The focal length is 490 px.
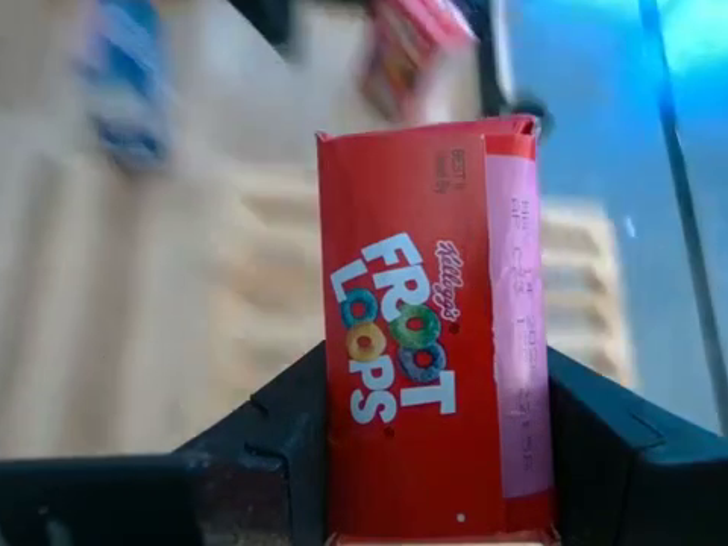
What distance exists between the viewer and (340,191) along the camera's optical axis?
0.273 feet

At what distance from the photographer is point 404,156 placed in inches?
3.21

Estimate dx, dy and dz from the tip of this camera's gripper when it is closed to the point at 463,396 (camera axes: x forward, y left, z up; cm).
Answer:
(-3.3, 0.0, -0.1)

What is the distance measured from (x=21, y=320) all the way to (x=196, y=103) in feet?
0.748

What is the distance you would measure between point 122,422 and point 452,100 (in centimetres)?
41.9

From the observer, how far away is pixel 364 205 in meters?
0.082

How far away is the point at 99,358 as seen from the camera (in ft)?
1.243

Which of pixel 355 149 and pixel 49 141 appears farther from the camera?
pixel 49 141

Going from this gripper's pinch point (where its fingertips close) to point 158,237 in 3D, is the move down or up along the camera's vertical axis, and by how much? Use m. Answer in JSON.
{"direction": "up", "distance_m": 0.048}

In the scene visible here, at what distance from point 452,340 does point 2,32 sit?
0.512 metres

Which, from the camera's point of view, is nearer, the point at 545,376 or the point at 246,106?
the point at 545,376

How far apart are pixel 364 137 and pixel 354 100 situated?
0.439 meters

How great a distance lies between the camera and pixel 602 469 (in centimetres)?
6.7

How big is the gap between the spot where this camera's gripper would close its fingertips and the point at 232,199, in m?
0.364

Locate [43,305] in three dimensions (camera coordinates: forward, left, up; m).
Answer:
(0.378, 0.241, -0.024)

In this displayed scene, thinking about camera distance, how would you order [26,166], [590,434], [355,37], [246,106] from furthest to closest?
[355,37] > [246,106] > [26,166] > [590,434]

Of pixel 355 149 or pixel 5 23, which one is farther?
pixel 5 23

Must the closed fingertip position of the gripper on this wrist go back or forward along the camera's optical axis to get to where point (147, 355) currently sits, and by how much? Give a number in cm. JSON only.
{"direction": "forward", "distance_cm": 28.0}

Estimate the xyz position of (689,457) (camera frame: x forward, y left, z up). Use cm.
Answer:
(5.6, -3.8, -2.2)

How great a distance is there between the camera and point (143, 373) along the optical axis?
0.385 m

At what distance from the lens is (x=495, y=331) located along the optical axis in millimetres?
77

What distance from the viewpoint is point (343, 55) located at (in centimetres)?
50.7

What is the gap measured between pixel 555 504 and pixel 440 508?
0.82 inches

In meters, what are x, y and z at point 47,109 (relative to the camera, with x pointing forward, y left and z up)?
(0.415, 0.261, 0.135)

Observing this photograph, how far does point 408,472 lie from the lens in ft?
0.247

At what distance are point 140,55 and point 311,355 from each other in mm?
359

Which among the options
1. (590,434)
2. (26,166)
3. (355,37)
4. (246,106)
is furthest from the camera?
(355,37)
